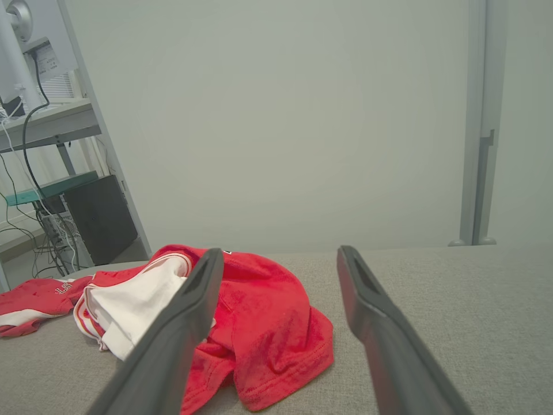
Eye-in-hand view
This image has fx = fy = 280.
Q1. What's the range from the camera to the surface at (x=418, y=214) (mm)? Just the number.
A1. 721

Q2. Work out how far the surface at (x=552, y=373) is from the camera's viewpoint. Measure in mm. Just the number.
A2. 210

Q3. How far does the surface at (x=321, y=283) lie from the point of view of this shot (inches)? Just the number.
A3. 15.3

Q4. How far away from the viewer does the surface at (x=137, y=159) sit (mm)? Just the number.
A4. 886

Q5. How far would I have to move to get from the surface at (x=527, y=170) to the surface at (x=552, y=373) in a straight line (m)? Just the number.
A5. 0.579

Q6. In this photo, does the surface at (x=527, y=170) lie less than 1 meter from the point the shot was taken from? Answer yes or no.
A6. Yes.

